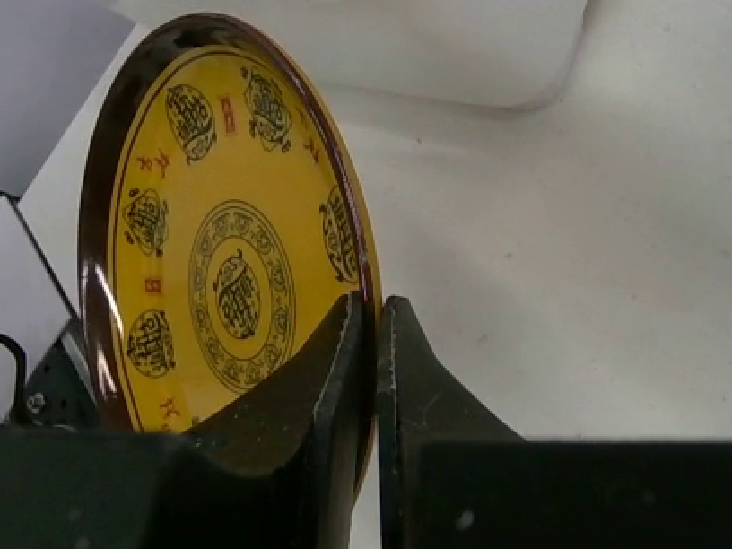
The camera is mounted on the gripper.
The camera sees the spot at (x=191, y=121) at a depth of 8.2in.
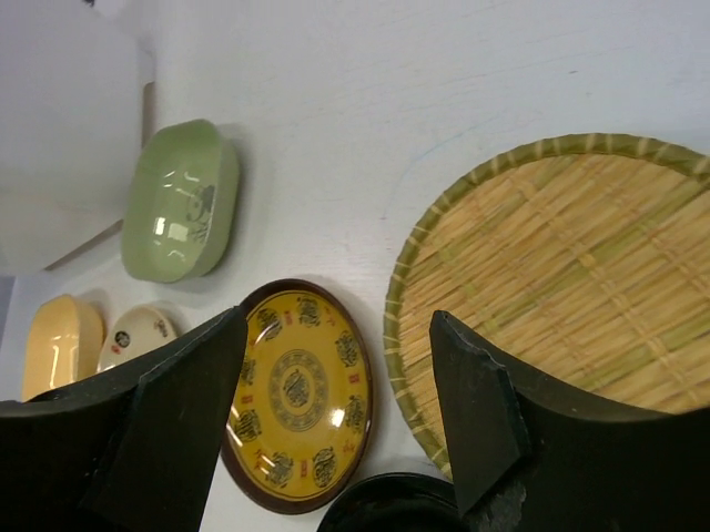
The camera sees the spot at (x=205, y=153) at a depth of 15.8in.
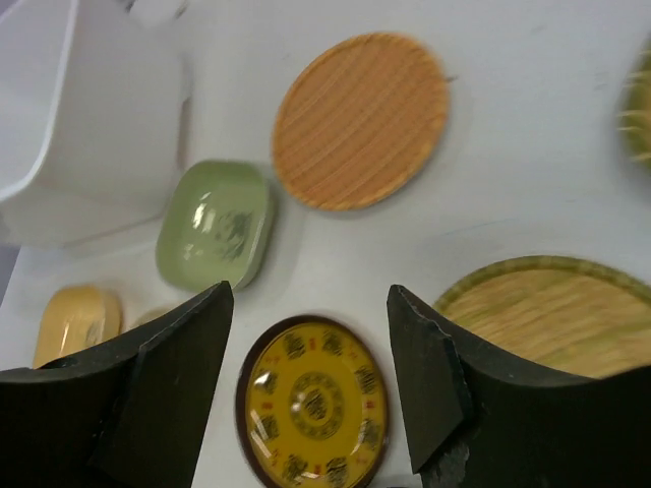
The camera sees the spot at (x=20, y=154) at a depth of 24.4in.
